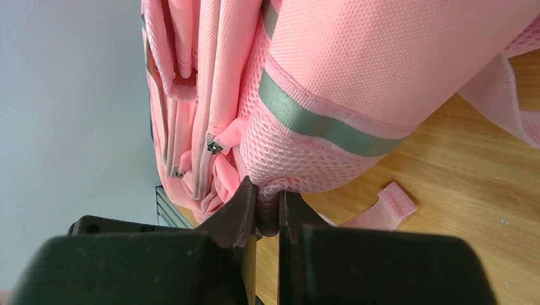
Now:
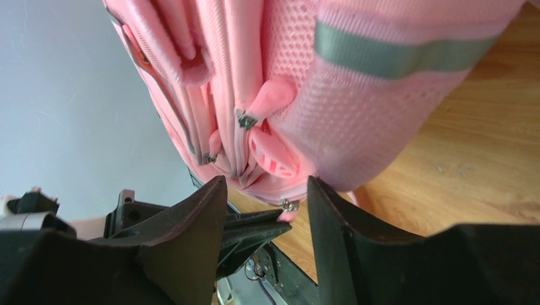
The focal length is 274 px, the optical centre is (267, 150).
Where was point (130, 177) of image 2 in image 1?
[90, 196]
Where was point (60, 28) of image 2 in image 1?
[62, 28]
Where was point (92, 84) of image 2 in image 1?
[78, 91]
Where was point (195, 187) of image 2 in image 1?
[157, 215]
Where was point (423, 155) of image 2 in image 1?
hidden
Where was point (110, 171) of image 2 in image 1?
[70, 186]
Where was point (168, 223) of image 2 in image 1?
on the gripper
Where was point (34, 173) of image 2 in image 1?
out of view
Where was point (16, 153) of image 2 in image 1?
out of view
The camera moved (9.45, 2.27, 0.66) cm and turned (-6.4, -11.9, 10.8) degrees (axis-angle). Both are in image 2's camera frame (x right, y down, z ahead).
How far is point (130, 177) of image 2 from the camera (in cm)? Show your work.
Match in image 1: (90, 196)
Lens distortion: small
Without the rotation = (90, 196) rotated by (6.4, 11.9, -10.8) degrees = (171, 186)
Parallax in x = 171 - 130 = 41 px
Pixels from centre = 171 - 267 = -96 px
Depth = (focal length * move right - pixels from centre * move ahead) / parallax = (274 * 9.45 - (-96) * 0.66) / 41 = (2589.3 - (-63.36)) / 41 = 2652.66 / 41 = 64.7 cm
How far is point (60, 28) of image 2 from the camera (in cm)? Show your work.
Match in image 1: (62, 28)
Lens distortion: small
Without the rotation = (62, 28) rotated by (6.4, 11.9, -10.8) degrees = (113, 41)
Parallax in x = 113 - 60 = 53 px
Pixels from centre = 113 - 267 = -154 px
Depth = (focal length * move right - pixels from centre * move ahead) / parallax = (274 * 9.45 - (-154) * 0.66) / 53 = (2589.3 - (-101.64)) / 53 = 2690.94 / 53 = 50.8 cm
